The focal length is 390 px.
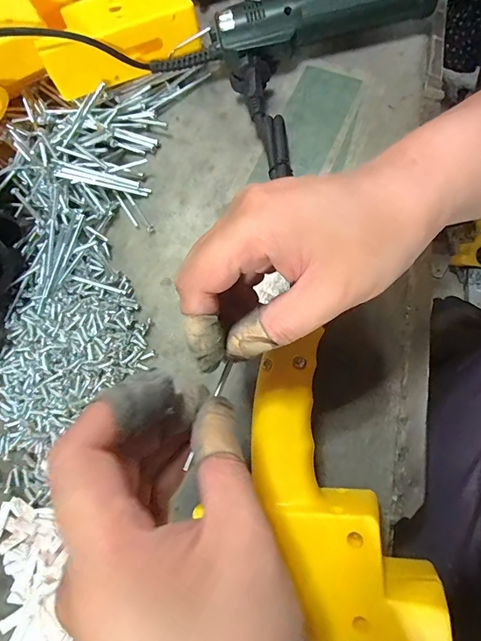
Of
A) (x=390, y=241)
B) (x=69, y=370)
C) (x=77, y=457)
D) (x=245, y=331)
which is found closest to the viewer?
(x=77, y=457)

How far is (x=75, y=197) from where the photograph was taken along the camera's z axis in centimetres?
31.8

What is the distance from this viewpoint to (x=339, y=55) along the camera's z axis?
1.050 feet

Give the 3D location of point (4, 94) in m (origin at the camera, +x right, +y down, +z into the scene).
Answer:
(-0.190, -0.184, 0.316)

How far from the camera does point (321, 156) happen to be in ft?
1.002

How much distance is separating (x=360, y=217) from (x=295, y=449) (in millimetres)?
133

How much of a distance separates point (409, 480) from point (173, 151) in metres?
0.305

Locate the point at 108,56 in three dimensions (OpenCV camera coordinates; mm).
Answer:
(-104, -208, 300)

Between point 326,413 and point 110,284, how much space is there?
0.187 meters

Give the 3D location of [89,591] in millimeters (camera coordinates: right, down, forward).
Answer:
(-43, 76, 122)

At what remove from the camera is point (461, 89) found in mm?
1173

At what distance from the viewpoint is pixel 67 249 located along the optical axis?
0.312 meters

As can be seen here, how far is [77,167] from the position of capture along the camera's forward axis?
31.5 cm

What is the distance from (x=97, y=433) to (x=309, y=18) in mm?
343

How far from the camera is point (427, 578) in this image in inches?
8.18

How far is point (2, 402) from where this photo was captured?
0.304 metres

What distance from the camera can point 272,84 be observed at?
0.327 metres

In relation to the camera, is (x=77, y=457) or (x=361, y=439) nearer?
(x=77, y=457)

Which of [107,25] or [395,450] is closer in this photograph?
[395,450]

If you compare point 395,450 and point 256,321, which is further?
point 395,450

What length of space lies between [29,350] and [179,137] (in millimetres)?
209

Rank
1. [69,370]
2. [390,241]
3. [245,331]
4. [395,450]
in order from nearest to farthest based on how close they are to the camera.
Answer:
1. [390,241]
2. [245,331]
3. [395,450]
4. [69,370]

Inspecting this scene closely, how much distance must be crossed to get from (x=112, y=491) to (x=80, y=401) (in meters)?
0.168
